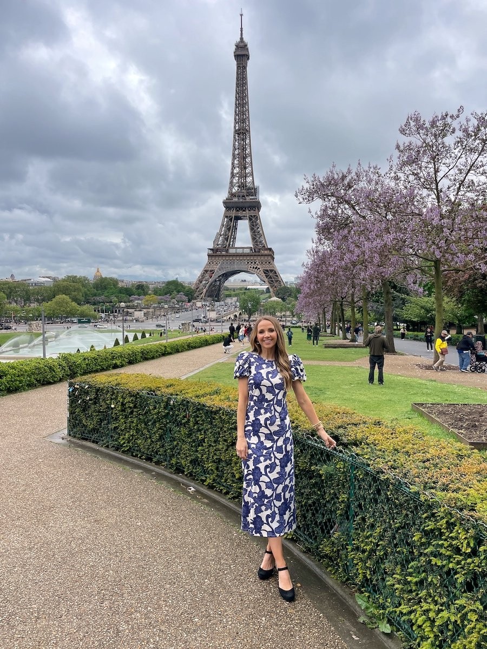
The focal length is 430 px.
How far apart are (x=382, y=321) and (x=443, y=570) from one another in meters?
56.1

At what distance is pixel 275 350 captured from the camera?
340cm

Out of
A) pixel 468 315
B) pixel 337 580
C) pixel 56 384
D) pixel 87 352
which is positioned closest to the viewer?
pixel 337 580

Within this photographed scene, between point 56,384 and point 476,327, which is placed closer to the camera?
point 56,384

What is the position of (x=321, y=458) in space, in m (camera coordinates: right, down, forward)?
(0.68, 1.16, 3.71)

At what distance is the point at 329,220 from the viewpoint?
73.2ft

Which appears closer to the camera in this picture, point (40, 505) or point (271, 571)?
point (271, 571)

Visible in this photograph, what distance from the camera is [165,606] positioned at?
3205 mm

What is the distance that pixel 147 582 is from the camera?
138 inches

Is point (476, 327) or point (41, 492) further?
point (476, 327)

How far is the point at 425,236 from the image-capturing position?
626 inches

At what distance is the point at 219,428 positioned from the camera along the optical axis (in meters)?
5.22

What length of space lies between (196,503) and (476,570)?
134 inches

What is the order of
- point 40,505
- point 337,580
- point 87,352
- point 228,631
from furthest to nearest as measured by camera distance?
point 87,352
point 40,505
point 337,580
point 228,631

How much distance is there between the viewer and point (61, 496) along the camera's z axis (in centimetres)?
522

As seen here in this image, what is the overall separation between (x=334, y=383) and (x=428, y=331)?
52.8ft

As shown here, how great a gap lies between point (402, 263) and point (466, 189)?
11.9 ft

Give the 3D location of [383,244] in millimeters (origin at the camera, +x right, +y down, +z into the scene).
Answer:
(5539, -3148, 16875)

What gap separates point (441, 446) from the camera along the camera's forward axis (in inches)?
151

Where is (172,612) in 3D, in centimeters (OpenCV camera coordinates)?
(-52, 211, 314)

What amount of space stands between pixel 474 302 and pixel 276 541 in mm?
32260

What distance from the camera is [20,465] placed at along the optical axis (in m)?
6.29

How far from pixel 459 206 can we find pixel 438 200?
815 mm
